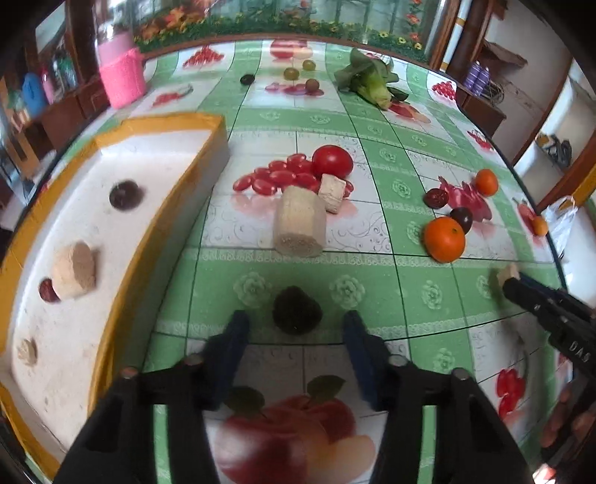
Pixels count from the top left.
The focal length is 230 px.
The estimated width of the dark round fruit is 2.7cm.
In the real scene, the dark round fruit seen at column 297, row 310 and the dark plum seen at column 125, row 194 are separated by 15.6cm, point to point.
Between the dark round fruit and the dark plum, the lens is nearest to the dark round fruit.
